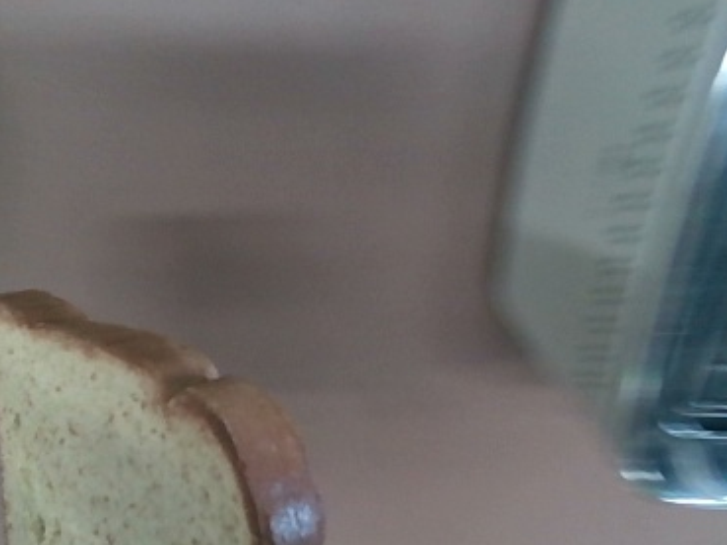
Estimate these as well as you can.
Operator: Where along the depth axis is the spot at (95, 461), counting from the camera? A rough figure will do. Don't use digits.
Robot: seventeen centimetres
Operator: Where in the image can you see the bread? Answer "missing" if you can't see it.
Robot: (127, 484)
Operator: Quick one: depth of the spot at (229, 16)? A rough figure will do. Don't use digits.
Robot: thirty-nine centimetres
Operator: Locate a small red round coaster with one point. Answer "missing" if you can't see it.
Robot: missing
